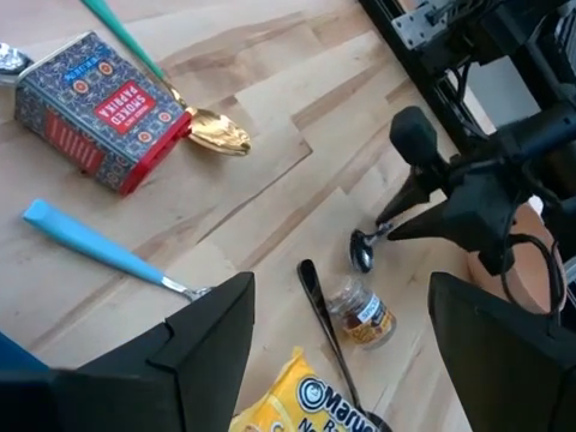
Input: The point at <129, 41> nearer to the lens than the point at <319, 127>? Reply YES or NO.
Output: YES.
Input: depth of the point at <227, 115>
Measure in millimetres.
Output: 351
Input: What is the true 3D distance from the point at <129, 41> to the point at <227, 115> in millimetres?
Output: 94
